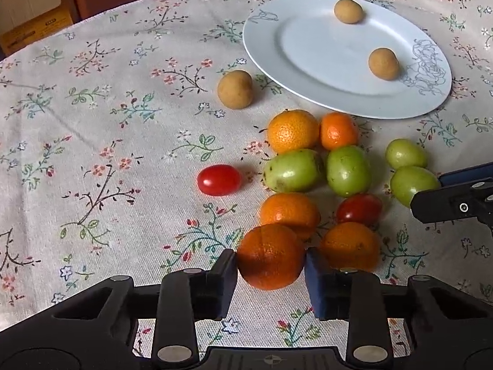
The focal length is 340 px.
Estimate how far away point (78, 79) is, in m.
0.27
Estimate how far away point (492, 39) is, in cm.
33.9
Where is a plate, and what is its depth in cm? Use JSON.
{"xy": [309, 55], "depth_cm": 29.1}
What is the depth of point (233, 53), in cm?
28.7
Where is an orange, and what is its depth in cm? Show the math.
Position in the image: (272, 256)
Opposite edges: (268, 223), (275, 289)
Size in the image = √((275 − 268)² + (289 − 223)²) = 66 px
Physical size ≈ 3.0 cm
Depth = focal length × physical size / size in the image = 340 × 3.0 / 66 = 15.5 cm
